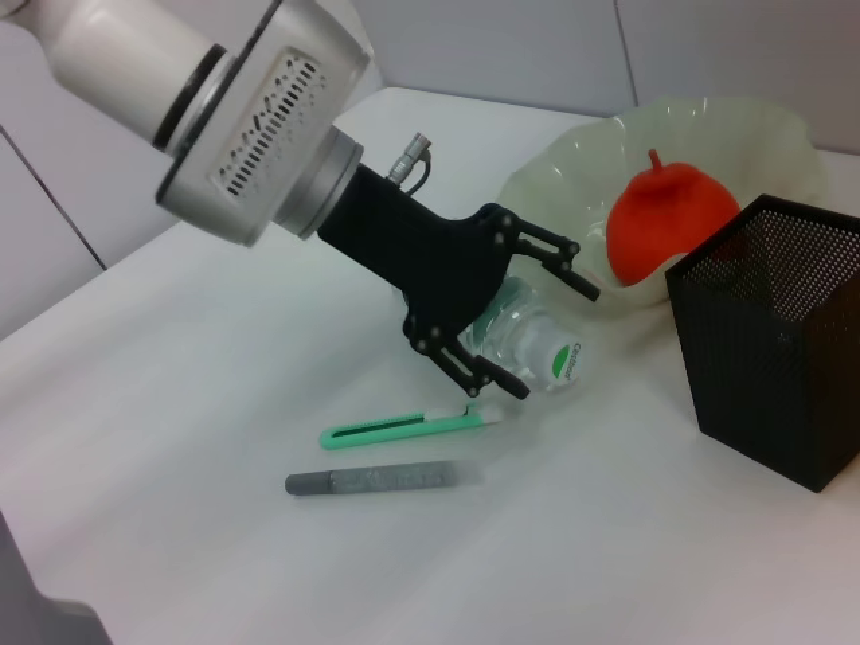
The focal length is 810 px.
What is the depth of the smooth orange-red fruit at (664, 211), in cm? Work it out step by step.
Physical size ≈ 8.2 cm
Edges: (610, 266), (703, 173)
Size in pixels = √((703 − 610)² + (266 − 173)²) = 132 px
Depth = focal length × physical size ÷ size in pixels = 810 × 8.2 ÷ 132 = 50.3 cm
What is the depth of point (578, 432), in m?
0.475
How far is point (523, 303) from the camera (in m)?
0.513
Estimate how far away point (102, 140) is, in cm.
87.2
